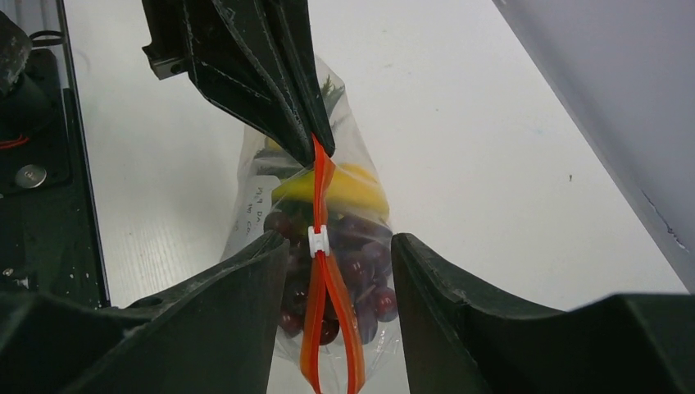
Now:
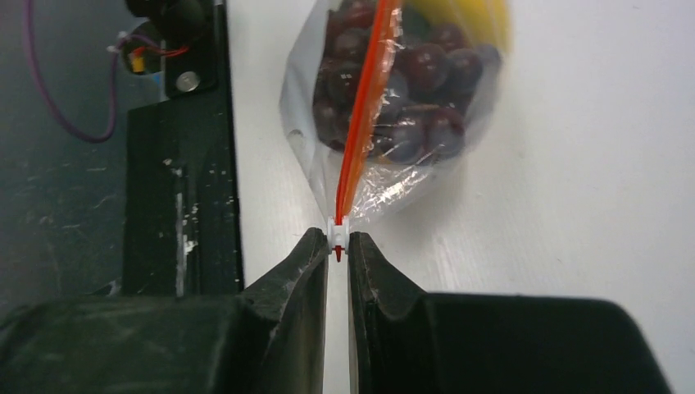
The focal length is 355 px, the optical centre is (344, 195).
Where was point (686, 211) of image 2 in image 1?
[481, 260]
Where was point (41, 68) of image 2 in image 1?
out of view
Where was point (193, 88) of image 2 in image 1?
[38, 183]
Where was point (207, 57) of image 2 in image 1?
[56, 149]
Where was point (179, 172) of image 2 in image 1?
[27, 282]
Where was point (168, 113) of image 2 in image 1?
[6, 213]
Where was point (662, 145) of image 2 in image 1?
[462, 213]
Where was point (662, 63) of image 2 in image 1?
[455, 152]
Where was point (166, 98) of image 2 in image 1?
[2, 195]
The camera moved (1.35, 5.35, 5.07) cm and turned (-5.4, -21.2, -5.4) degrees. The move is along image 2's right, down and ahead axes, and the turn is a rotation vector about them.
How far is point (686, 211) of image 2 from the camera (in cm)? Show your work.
Same point in image 1: (481, 260)
Lens distortion: small
Corrected for the turn = (481, 260) rotated by (5.4, 21.2, 5.4) degrees = (655, 260)
Parallax in y = 260 - 211 = 49 px
Pixels from centre = 260 - 195 = 65 px
Depth = (focal length × move down - pixels from centre × move ahead) / parallax = (355 × 5.35 - 65 × 5.07) / 49 = (1899.25 - 329.55) / 49 = 1569.7 / 49 = 32.0 cm
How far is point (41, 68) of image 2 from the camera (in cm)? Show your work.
Same point in image 1: out of view, so can't triangulate
Depth ≈ 50.1 cm
